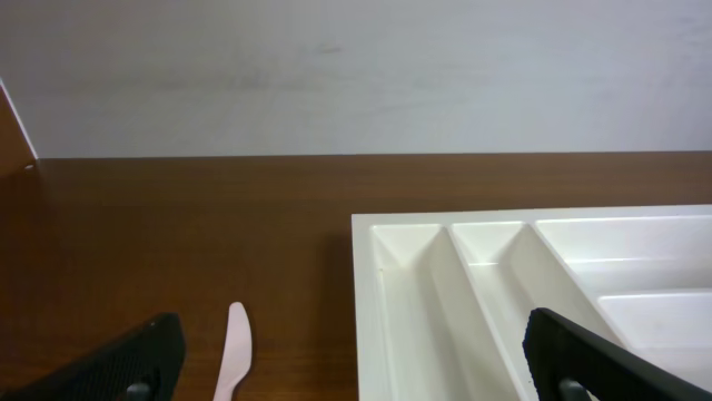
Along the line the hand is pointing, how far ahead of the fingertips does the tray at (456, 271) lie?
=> That'd be 7.3in.
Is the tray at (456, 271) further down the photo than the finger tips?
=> No.
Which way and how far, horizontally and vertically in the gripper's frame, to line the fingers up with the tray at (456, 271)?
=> It's 3.4in right and 4.8in down in the gripper's frame.
